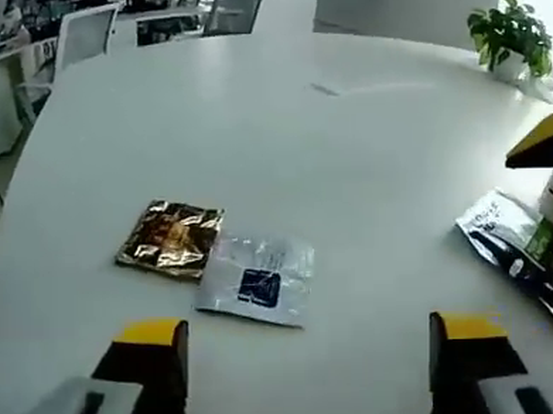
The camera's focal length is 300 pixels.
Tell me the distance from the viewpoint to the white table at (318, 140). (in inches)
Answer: 12.1 inches
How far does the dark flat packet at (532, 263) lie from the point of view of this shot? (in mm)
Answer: 169 millimetres
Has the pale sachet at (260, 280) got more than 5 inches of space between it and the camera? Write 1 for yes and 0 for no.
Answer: 1
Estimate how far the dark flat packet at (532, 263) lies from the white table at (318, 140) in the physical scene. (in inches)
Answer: 9.5 inches
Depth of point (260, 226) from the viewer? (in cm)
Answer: 20.7 centimetres
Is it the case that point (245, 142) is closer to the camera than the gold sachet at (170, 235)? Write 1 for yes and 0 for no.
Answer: 0
